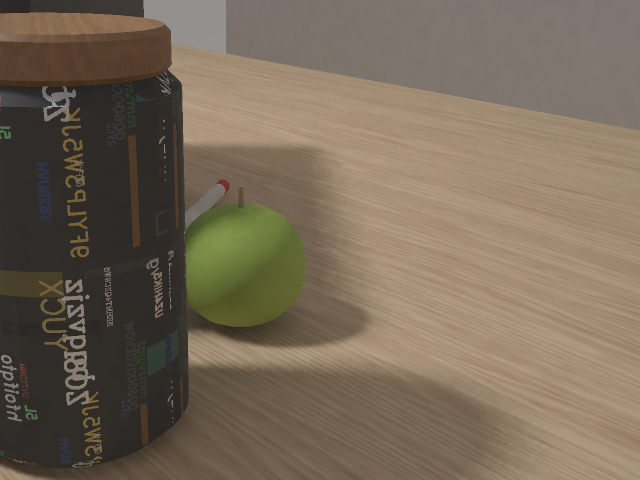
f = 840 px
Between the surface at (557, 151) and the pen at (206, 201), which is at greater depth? Farther: the surface at (557, 151)
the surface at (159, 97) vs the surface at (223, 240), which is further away The more distant is the surface at (223, 240).
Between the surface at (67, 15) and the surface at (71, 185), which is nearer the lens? The surface at (71, 185) sits closer.
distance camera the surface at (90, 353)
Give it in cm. Close to 27.1 centimeters.
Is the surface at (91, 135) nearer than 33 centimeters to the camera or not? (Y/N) Y
